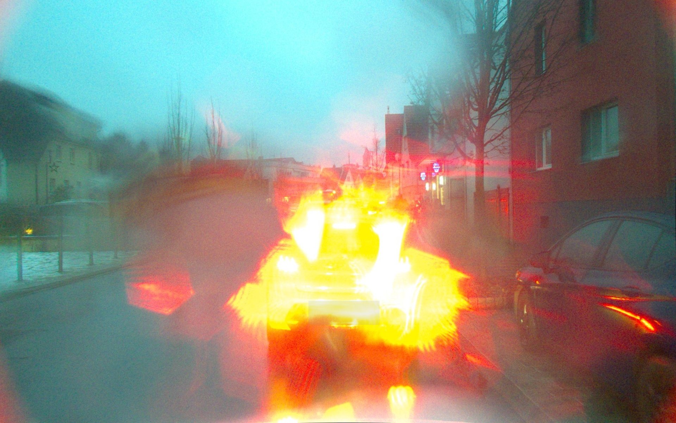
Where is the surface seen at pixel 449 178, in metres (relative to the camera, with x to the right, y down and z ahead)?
(5.49, -1.48, 29.50)

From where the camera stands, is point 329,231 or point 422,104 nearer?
point 329,231

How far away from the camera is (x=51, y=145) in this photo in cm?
4460

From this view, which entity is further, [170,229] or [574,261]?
[170,229]

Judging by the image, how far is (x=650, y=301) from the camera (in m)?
3.63

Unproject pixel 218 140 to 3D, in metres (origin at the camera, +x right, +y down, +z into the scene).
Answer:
(-6.78, -3.47, 30.88)

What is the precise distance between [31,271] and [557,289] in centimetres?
1223

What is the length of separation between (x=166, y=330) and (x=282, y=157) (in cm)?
7170

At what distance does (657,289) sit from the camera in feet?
11.8

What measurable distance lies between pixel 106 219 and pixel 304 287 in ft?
52.0

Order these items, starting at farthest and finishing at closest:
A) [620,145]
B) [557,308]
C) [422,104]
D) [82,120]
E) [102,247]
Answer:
[82,120] → [102,247] → [620,145] → [422,104] → [557,308]

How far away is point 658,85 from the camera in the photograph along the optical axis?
10.5 meters

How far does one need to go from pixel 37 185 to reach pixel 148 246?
102ft

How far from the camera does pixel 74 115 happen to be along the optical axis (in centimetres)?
5175

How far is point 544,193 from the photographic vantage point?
634 inches

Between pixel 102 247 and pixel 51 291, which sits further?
pixel 102 247

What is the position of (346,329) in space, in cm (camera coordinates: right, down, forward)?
(3, 118, 581)

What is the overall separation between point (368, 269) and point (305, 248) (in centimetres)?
70

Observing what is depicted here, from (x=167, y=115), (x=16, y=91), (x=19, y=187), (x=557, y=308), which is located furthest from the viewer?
(x=19, y=187)

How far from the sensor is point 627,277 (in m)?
3.99

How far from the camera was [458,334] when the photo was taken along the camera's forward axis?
23.0 ft

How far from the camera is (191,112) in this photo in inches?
976

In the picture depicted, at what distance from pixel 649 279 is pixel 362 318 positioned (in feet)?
9.25
